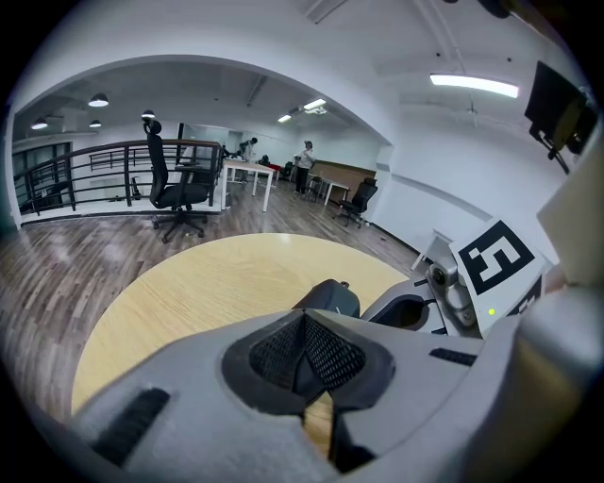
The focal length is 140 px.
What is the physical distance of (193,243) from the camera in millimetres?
1224

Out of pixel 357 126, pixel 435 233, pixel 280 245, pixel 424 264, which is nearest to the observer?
pixel 280 245

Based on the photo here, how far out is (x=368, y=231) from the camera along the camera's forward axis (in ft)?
10.222

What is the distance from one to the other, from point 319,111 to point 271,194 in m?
2.883

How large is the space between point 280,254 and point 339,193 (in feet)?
15.428

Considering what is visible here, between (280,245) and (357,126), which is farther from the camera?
(357,126)

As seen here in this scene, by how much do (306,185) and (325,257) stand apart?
15.355 feet

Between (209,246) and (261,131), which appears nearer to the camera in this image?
(209,246)

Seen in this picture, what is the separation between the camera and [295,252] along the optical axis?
297 millimetres

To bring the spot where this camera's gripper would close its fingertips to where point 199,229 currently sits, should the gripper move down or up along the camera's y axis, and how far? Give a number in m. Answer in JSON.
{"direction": "up", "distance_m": 0.160}

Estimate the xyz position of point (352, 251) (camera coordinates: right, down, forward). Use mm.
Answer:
(134, 31, 368)

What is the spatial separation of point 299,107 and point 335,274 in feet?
17.122

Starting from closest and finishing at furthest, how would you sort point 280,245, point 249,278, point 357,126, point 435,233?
point 249,278, point 280,245, point 435,233, point 357,126

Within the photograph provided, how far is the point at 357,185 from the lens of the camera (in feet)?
12.825

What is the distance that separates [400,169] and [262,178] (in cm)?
476.9

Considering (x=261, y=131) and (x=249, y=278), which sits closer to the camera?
(x=249, y=278)

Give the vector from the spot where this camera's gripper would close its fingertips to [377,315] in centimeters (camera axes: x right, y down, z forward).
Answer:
(8.1, 3.6, 3.6)

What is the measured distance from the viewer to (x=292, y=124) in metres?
5.055

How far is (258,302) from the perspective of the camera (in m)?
0.171

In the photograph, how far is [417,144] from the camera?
2319 mm

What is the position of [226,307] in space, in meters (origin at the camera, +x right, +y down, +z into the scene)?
(-0.091, 0.082, 0.152)

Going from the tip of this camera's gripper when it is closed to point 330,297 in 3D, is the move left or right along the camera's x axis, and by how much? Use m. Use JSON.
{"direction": "right", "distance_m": 0.024}

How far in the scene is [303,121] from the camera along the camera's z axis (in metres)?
5.184

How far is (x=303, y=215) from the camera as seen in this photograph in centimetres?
282.2

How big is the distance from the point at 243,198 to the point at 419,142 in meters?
4.088

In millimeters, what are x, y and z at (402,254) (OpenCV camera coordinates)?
(1975, 286, 2473)

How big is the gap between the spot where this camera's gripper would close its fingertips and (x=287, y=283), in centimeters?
11.0
